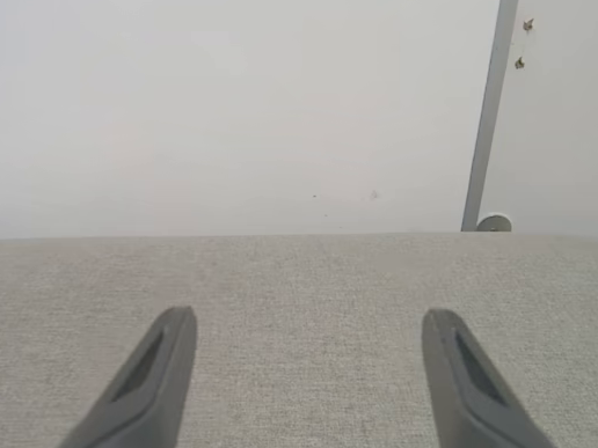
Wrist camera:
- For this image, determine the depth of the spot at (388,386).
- Approx. 290 mm.
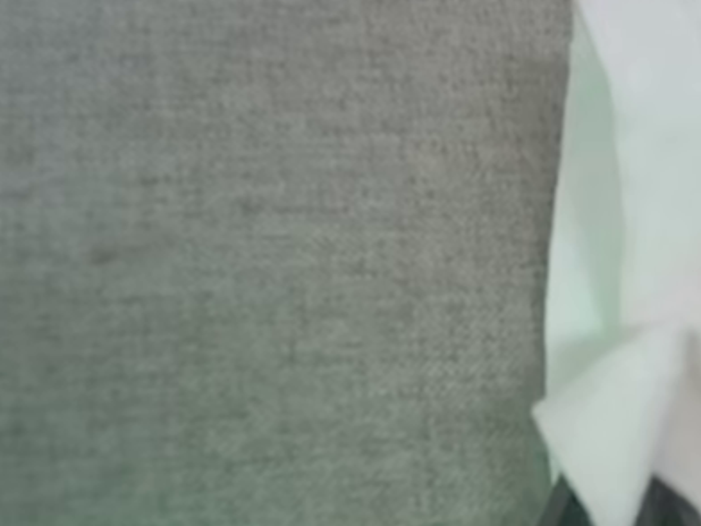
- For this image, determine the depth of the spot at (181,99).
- Approx. 126 mm.
